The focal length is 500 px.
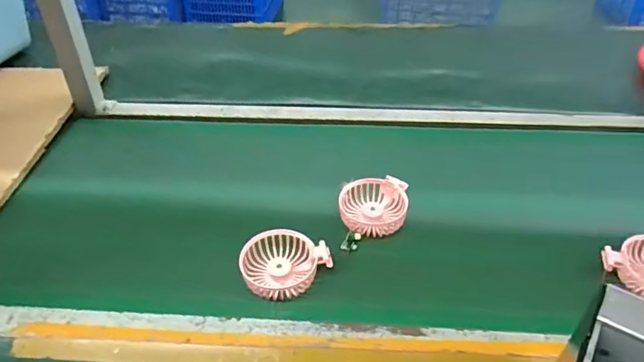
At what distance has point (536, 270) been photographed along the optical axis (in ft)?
1.92

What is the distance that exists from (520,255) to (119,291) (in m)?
0.53

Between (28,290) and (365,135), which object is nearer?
(28,290)

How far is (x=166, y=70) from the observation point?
1022mm

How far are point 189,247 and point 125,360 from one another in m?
0.24

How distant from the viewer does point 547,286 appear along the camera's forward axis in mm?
569

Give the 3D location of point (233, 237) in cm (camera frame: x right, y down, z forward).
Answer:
(-13.3, 8.5, 75.5)

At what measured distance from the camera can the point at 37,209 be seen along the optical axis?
0.70m

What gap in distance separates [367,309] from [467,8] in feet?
6.94

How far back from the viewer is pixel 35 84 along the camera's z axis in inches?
36.21

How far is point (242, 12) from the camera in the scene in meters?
2.55

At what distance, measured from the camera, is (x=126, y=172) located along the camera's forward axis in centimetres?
77.3

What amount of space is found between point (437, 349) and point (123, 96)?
2.348 ft

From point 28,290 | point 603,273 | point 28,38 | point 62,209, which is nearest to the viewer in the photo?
point 603,273

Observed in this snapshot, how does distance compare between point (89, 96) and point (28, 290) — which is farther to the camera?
point (89, 96)

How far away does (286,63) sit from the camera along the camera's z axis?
1.02m

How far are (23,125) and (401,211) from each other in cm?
69.8

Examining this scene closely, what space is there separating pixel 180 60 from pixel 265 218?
0.48 meters

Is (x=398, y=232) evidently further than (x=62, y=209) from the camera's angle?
No

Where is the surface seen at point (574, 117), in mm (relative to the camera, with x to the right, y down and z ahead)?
(413, -104, 821)

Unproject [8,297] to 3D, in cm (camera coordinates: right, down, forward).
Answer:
(-39.1, 14.6, 62.8)

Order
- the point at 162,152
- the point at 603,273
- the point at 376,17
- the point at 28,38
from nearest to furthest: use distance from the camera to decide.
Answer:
1. the point at 603,273
2. the point at 162,152
3. the point at 28,38
4. the point at 376,17

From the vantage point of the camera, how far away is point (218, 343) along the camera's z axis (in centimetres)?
52.8
